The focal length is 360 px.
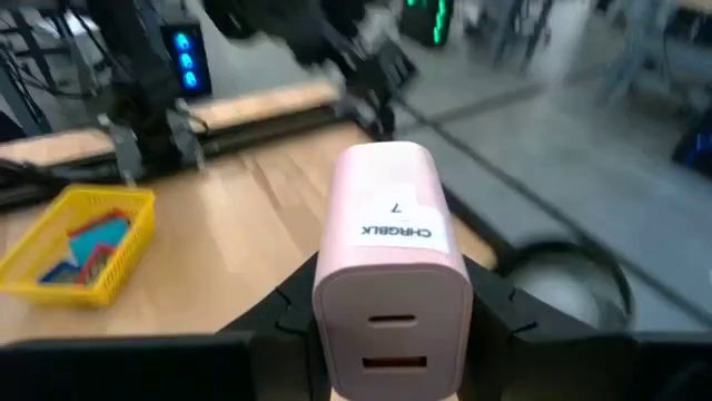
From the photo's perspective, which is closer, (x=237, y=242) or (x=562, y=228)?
(x=237, y=242)

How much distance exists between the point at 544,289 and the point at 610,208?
202.9 cm

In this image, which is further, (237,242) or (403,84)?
(237,242)

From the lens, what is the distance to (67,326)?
393 millimetres

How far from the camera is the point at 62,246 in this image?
441 mm

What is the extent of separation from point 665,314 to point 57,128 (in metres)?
2.867

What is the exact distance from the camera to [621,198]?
1987 millimetres

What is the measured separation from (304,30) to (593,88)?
3.509 m

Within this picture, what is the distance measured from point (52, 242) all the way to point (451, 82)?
2900 mm

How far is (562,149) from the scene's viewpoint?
2.306 metres

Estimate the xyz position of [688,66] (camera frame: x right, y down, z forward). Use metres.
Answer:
(2.159, -0.850, 2.325)

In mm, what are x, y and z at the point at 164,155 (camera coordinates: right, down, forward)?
(-306, -68, 579)

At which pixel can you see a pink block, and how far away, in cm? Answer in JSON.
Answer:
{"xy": [388, 267], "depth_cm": 6.3}

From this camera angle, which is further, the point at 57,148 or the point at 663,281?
the point at 663,281

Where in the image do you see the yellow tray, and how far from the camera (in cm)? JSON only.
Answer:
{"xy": [78, 245], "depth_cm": 42.2}

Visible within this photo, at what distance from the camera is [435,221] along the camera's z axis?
72 millimetres

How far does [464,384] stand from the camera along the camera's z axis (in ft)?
0.258

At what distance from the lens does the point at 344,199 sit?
8.1 cm

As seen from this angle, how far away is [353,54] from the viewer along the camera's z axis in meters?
0.297
